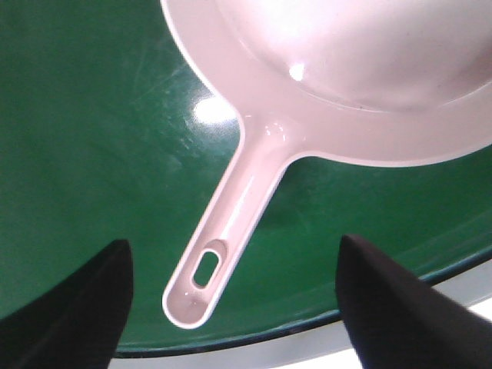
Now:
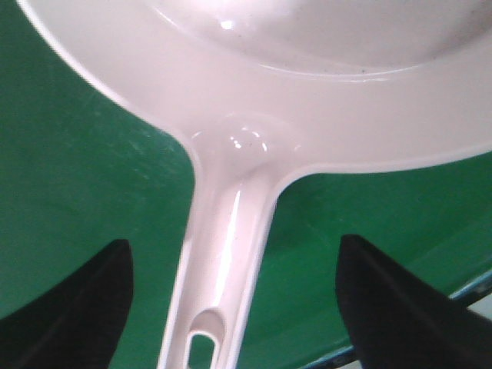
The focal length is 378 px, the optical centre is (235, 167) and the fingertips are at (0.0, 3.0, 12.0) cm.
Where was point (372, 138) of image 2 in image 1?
[354, 144]
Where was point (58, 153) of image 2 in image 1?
[126, 114]
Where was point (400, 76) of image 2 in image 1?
[382, 116]
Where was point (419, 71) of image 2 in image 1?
[394, 115]
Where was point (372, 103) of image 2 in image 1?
[360, 126]
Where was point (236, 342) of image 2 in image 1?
[231, 267]
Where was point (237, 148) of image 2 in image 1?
[268, 135]
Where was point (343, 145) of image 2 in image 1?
[335, 143]
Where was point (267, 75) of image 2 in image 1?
[297, 93]
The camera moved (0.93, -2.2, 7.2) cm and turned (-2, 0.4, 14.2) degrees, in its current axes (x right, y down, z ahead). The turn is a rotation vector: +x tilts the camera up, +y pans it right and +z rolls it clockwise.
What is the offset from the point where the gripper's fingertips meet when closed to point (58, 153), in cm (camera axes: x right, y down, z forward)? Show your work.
Same point in image 1: (126, 114)
Lens distortion: small
Corrected for the turn = (126, 114) rotated by (2, -0.4, -14.2) degrees = (111, 129)
Shift in x = 111 - 58 = 53 px
Pixels from centre = 111 - 235 = -124 px
Depth = (focal length * move right - pixels from centre * move ahead) / shift = (378 * 0.93 - (-124) * 7.2) / 53 = (351.54 - (-892.8)) / 53 = 1244.34 / 53 = 23.5 cm
Right of the camera = (x - centre x) * depth / focal length = (58 - 235) * 23.5 / 378 = -11.0 cm
Down from the camera = (y - centre y) * depth / focal length = (153 - 167) * 23.5 / 378 = -0.9 cm
Offset = (right, down, depth) - fingertips = (-11.0, -0.9, 23.5) - (0.0, 3.0, 12.0) = (-11.0, -3.9, 11.5) cm
Between the fingers? no
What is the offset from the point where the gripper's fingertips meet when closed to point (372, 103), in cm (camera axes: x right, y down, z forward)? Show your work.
Same point in image 1: (360, 126)
Lens distortion: small
Corrected for the turn = (360, 126) rotated by (2, -0.4, -14.2) degrees = (342, 84)
Shift in x = 342 - 372 = -30 px
Pixels from centre = 342 - 235 = 107 px
Depth = (focal length * move right - pixels from centre * move ahead) / shift = (378 * 0.93 - 107 * 7.2) / (-30) = (351.54 - 770.4) / (-30) = -418.86 / (-30) = 14.0 cm
Right of the camera = (x - centre x) * depth / focal length = (372 - 235) * 14.0 / 378 = 5.1 cm
Down from the camera = (y - centre y) * depth / focal length = (103 - 167) * 14.0 / 378 = -2.4 cm
Offset = (right, down, depth) - fingertips = (5.1, -2.4, 14.0) - (0.0, 3.0, 12.0) = (5.1, -5.4, 2.0) cm
Between the fingers? no
